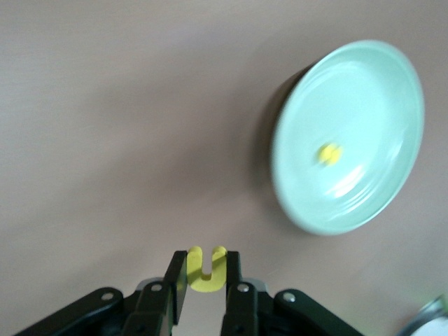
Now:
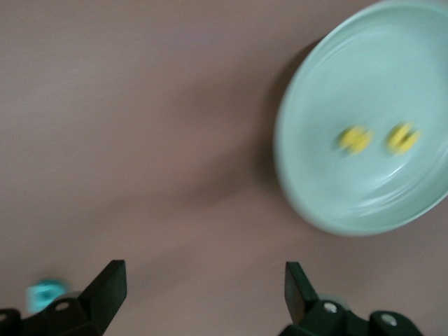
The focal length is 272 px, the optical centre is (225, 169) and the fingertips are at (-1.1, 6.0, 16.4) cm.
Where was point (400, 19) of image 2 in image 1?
[365, 58]
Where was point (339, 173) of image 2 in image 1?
[319, 184]
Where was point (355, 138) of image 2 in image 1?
[330, 153]
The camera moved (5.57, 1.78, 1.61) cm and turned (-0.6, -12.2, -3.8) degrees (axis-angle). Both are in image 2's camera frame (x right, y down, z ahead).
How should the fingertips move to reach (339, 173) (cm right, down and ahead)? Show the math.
Same point in image 1: (319, 184)
Lens distortion: small
Without the rotation = (319, 184) rotated by (0.6, 12.2, 3.8) degrees = (389, 191)
Shift in x = 389 − 339 = 50 px
Pixels from centre = 389 − 225 = 164 px
Depth = (focal length × move right − pixels from centre × move ahead) ÷ shift = (272 × 5.57 − 164 × 1.61) ÷ 50 = (1515.04 − 264.04) ÷ 50 = 1251 ÷ 50 = 25.0 cm
Right of the camera = (x − centre x) × depth ÷ focal length = (339 − 225) × 25.0 ÷ 272 = 10.5 cm
Down from the camera = (y − centre y) × depth ÷ focal length = (173 − 169) × 25.0 ÷ 272 = 0.4 cm
Offset = (right, down, depth) − fingertips = (10.5, 0.4, 25.0) − (-1.1, 6.0, 16.4) = (11.6, -5.6, 8.6) cm
Between the fingers? no
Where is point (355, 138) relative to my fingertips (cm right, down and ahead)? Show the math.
Same point in image 1: (330, 153)
Lens distortion: small
Without the rotation = (330, 153) rotated by (0.6, 12.2, 3.8) degrees = (405, 158)
Shift in x = 405 − 355 = 50 px
Pixels from centre = 405 − 225 = 180 px
Depth = (focal length × move right − pixels from centre × move ahead) ÷ shift = (272 × 5.57 − 180 × 1.61) ÷ 50 = (1515.04 − 289.8) ÷ 50 = 1225.24 ÷ 50 = 24.5 cm
Right of the camera = (x − centre x) × depth ÷ focal length = (355 − 225) × 24.5 ÷ 272 = 11.7 cm
Down from the camera = (y − centre y) × depth ÷ focal length = (138 − 169) × 24.5 ÷ 272 = -2.8 cm
Offset = (right, down, depth) − fingertips = (11.7, -2.8, 24.5) − (-1.1, 6.0, 16.4) = (12.8, -8.8, 8.1) cm
Between the fingers? no
